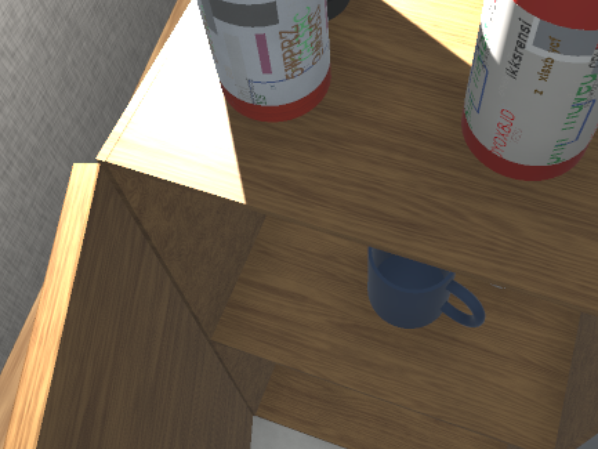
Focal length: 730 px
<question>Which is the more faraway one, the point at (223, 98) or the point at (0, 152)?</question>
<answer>the point at (0, 152)</answer>
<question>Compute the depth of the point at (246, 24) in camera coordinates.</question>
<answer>31.8 cm</answer>
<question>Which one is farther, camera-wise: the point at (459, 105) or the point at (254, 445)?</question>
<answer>the point at (254, 445)</answer>
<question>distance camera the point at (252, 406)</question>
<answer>88.9 cm</answer>
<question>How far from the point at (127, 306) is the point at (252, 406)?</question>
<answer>48.5 cm</answer>
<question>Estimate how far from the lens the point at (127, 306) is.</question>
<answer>43.6 cm</answer>
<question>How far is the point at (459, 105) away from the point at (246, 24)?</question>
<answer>12.8 cm</answer>
